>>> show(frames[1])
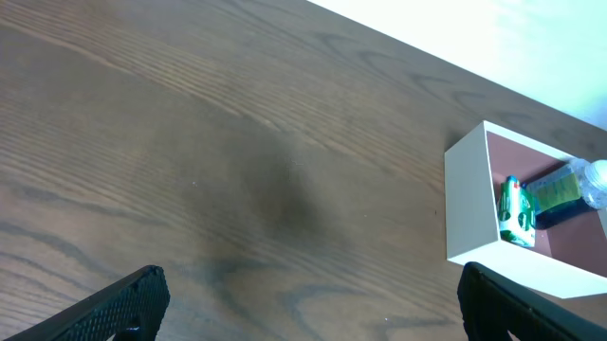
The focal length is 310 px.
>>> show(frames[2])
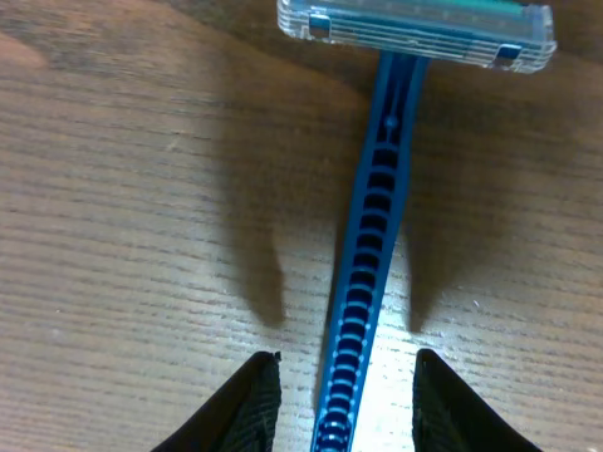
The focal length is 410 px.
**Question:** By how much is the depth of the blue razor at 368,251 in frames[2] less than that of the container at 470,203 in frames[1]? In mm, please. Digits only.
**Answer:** 321

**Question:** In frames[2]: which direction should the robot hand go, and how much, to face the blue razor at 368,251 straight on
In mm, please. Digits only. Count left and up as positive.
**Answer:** (-8, +28)

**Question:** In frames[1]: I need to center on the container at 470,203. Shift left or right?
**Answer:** right

